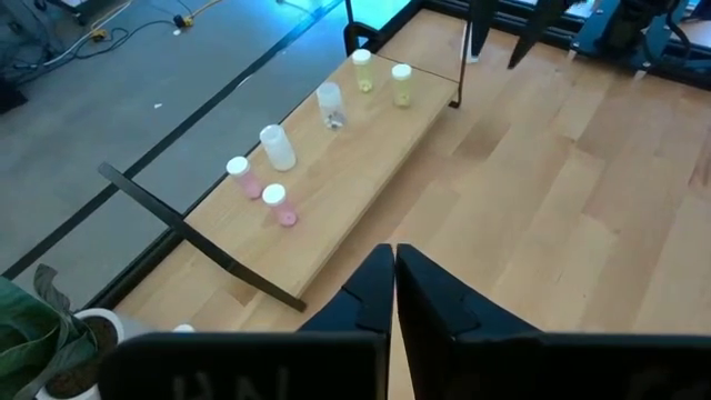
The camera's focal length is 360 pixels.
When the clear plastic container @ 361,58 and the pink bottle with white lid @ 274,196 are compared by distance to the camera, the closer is the pink bottle with white lid.
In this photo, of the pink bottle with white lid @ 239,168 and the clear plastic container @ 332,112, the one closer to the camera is the pink bottle with white lid.
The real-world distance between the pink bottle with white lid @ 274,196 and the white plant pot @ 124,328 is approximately 21cm.
